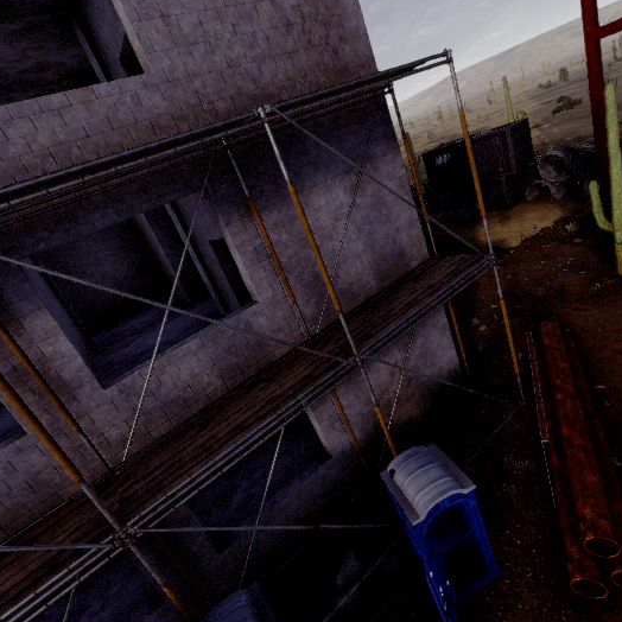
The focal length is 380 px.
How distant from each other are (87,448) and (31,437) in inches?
29.5

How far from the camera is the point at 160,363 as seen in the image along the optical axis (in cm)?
643

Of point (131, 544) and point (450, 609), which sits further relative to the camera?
point (450, 609)

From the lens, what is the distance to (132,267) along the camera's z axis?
16940mm

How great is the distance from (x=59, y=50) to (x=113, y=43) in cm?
352

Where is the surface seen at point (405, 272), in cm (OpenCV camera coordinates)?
(229, -93, 908)

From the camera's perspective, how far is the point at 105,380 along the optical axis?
9828 mm

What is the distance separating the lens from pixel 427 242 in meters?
19.0

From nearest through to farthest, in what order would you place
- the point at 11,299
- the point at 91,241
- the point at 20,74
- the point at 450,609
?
the point at 11,299
the point at 450,609
the point at 20,74
the point at 91,241

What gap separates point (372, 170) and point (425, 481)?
6202 millimetres

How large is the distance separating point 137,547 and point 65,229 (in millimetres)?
4391

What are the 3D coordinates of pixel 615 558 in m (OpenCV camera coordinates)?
(4.65, 3.77, 5.67)

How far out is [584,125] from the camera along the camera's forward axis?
54.5 metres

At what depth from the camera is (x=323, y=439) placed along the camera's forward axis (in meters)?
8.52

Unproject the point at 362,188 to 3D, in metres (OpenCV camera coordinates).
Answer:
(1.12, -2.65, 8.14)

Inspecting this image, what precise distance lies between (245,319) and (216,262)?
313cm

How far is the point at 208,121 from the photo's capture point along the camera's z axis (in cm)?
635

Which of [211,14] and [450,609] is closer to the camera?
[450,609]

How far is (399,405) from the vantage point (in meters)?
9.52

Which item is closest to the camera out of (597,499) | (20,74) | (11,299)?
(11,299)

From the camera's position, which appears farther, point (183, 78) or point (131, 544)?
point (183, 78)

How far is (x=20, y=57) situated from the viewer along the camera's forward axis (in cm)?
952

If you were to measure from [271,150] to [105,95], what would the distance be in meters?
2.66
